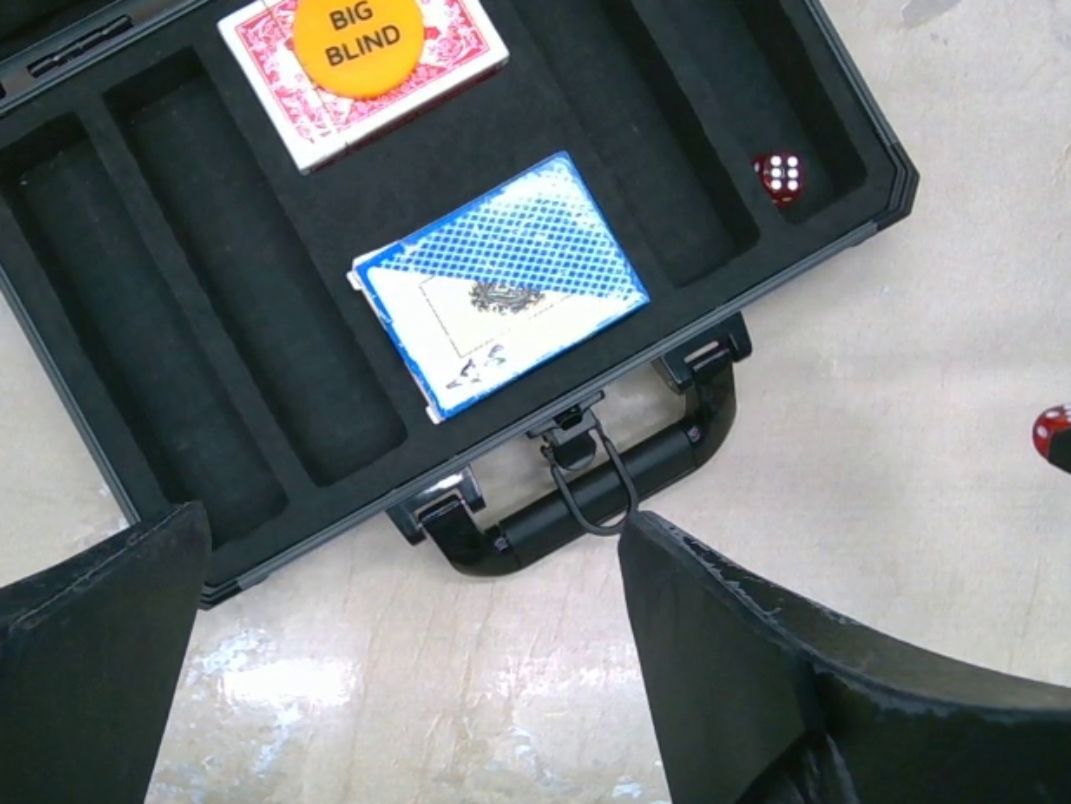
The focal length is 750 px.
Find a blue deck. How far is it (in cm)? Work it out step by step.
Location: (502, 282)
Opposite edges: (394, 344), (606, 224)
Size in pixels = sqrt((606 - 394)^2 + (344 - 224)^2) = 244 px
Real size: about 9.1 cm
Distance from the camera = focal length * real size / size in pixels = 750 * 9.1 / 244 = 28.0 cm
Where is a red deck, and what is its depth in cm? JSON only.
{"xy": [315, 124], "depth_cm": 28.0}
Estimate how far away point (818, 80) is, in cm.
29.5
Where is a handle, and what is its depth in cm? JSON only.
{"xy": [575, 500], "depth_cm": 31.6}
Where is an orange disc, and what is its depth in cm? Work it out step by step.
Location: (353, 35)
Opposite edges: (292, 39), (426, 39)
Size in pixels = 426 - 292 = 134 px
Real size: about 5.0 cm
Distance from the camera = focal length * real size / size in pixels = 750 * 5.0 / 134 = 28.0 cm
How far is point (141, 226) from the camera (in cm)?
28.5
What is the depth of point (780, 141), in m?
0.314
